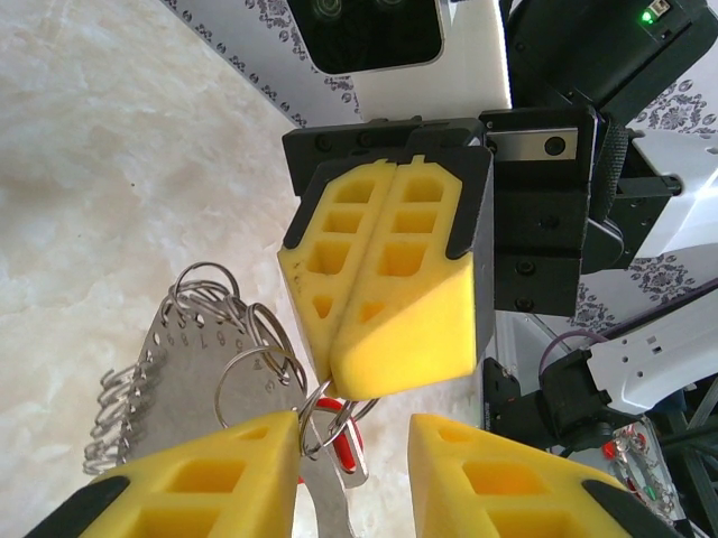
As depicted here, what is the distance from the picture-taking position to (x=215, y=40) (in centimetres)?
63.7

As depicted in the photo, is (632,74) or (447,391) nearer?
(632,74)

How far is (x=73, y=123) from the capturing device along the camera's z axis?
35.4cm

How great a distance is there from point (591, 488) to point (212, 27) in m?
0.72

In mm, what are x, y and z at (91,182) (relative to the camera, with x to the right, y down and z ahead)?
(-201, -70, 338)

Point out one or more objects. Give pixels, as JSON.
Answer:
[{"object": "keyring", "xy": [268, 327]}]

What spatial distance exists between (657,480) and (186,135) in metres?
0.94

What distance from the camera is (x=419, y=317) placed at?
0.315ft

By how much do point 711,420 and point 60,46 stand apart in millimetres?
4168

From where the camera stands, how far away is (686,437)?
3.15 m

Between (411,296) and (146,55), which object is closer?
(411,296)

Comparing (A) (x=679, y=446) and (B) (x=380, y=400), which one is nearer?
(B) (x=380, y=400)

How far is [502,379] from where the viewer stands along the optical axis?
1.929 ft

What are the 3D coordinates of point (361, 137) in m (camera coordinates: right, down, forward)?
(0.003, -0.045, 0.148)

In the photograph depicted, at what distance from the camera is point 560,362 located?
1.588 ft

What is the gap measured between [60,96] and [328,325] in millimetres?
384

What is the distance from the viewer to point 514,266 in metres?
0.15

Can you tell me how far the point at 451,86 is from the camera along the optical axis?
0.478 feet
